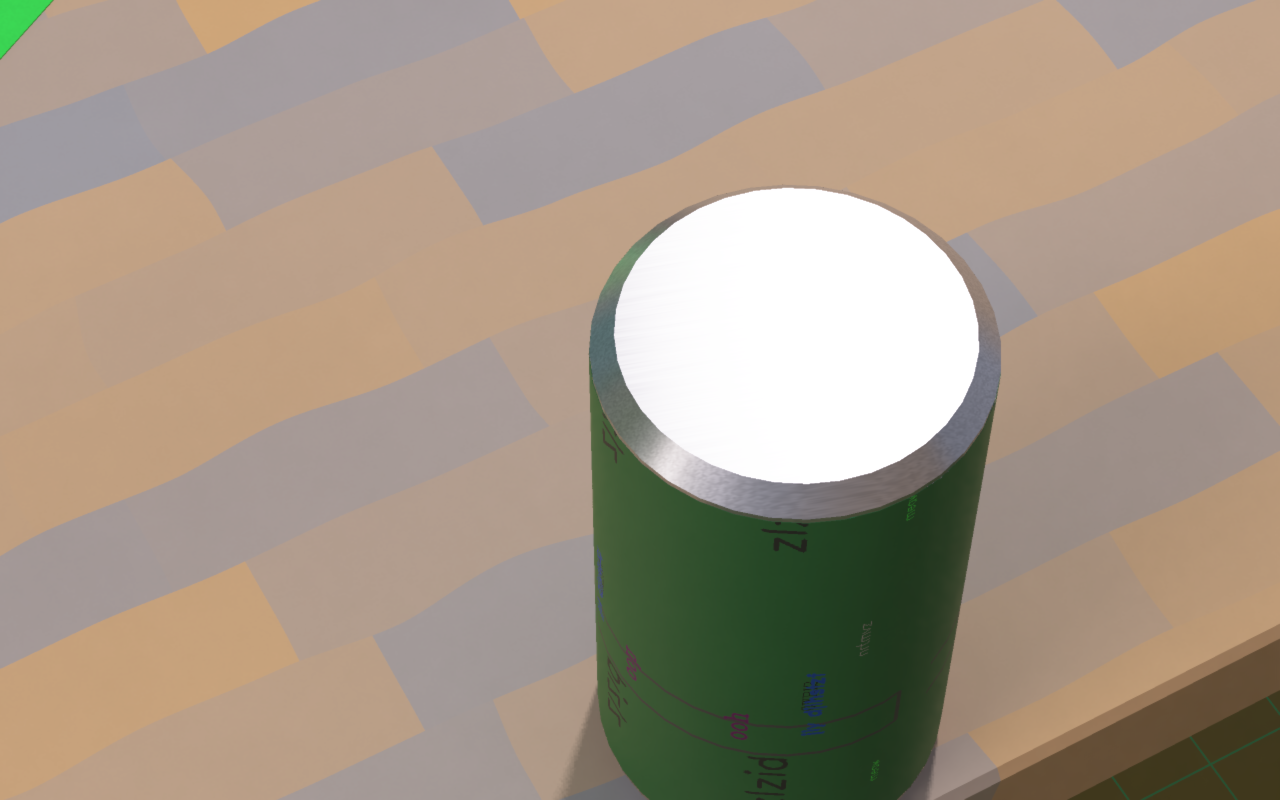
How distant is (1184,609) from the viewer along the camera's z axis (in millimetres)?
579

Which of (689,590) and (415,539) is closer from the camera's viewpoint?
(689,590)

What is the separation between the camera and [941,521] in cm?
47.0

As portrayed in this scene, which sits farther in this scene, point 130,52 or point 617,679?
point 130,52

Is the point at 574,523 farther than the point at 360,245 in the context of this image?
No

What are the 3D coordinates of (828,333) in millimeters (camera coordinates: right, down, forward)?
(30, -11, 467)

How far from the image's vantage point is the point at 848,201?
482 mm

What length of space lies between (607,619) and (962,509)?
0.074 m

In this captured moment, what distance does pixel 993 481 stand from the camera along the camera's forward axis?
59.6cm

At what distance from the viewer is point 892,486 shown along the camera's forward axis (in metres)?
0.453

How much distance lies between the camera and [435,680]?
0.570 metres

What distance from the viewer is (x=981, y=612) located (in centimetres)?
57.9

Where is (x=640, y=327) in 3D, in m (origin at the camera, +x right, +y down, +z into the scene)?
(0.000, -0.012, 0.467)

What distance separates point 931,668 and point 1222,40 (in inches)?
8.34

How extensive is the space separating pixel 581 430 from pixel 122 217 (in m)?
0.114

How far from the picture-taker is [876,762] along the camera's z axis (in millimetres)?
528

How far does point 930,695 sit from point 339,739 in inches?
4.57

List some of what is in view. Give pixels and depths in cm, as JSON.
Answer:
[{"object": "can", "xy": [784, 494], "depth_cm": 45.1}]
